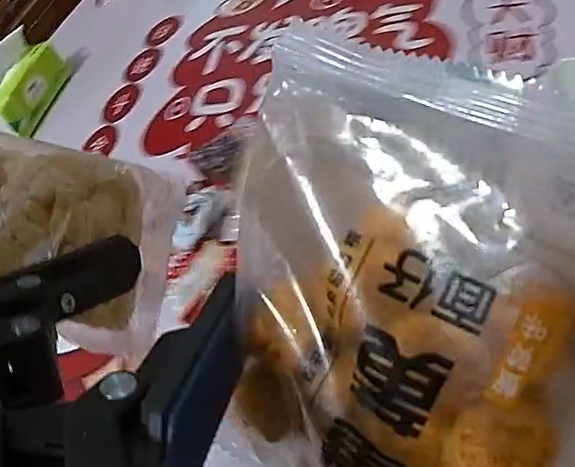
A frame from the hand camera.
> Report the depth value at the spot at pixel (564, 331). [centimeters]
7.4 centimeters
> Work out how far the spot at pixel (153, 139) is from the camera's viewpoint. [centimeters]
53.4 centimeters
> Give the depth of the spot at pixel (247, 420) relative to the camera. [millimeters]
116 millimeters
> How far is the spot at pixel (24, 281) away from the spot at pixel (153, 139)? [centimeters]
43.3 centimeters
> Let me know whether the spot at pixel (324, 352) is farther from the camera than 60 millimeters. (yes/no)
yes
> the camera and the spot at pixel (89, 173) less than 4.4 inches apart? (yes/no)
no
